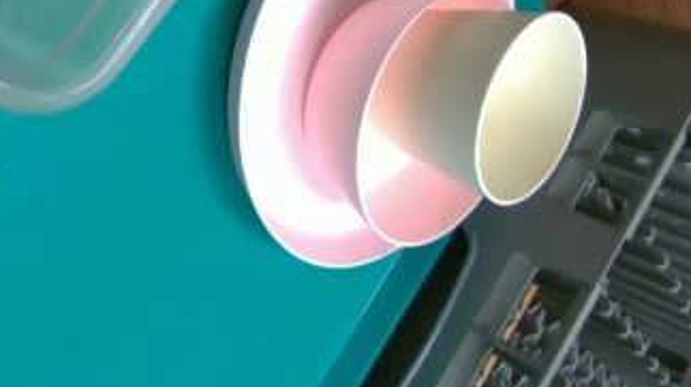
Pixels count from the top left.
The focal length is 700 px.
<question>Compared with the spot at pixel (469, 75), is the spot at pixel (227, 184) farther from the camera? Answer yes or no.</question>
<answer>Yes</answer>
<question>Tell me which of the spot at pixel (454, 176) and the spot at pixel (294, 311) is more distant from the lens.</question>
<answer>The spot at pixel (294, 311)</answer>
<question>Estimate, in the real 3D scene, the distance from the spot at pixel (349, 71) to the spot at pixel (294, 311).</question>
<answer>6 in</answer>
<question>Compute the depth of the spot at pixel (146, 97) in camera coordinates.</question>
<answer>10 in</answer>
